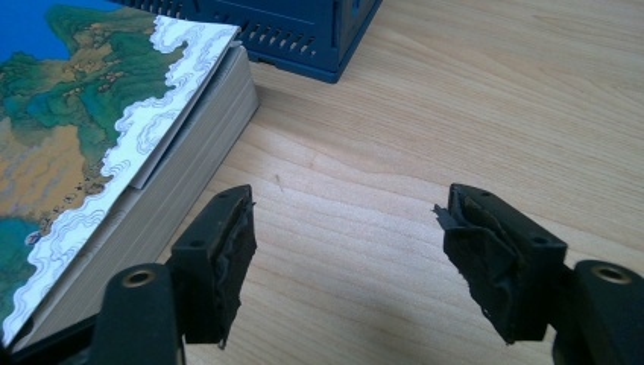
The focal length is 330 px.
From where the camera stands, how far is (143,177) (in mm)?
110

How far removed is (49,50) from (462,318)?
19.8 cm

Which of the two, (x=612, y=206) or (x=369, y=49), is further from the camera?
(x=369, y=49)

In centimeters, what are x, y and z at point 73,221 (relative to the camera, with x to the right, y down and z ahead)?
(-7.5, 1.2, 9.9)

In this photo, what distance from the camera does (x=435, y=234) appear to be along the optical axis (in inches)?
5.55

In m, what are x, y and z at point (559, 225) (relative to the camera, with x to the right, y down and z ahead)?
(0.105, 0.019, 0.144)

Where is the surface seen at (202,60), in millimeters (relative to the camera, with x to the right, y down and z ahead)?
(-46, -47, 127)

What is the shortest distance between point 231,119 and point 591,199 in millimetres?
170

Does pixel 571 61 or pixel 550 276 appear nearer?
pixel 550 276

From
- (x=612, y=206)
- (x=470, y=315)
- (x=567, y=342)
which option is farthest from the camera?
(x=612, y=206)

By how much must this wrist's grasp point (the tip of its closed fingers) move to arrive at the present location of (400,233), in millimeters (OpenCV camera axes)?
(25, 15, 29)

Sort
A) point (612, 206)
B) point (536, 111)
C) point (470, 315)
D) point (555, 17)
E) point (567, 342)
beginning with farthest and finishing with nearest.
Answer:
point (555, 17), point (536, 111), point (612, 206), point (470, 315), point (567, 342)

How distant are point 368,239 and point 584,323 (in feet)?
0.283

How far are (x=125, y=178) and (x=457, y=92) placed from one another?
16.9cm

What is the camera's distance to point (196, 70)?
0.125 metres

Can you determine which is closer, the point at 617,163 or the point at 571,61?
the point at 617,163

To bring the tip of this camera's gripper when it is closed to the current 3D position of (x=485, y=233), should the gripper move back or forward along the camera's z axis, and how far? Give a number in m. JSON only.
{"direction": "back", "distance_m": 0.034}

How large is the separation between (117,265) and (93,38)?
0.098m

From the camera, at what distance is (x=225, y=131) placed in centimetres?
15.2

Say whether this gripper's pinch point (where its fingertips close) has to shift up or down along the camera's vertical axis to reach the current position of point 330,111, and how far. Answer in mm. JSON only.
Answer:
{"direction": "up", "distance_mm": 44}

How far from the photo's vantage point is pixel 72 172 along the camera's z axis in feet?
0.352

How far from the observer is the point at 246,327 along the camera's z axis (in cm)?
12.1

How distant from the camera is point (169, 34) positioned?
0.137 m

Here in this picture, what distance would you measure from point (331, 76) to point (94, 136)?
0.118m

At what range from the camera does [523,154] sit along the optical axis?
0.537ft

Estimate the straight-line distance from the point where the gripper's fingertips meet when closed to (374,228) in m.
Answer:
0.035

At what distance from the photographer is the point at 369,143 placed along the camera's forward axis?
0.545ft
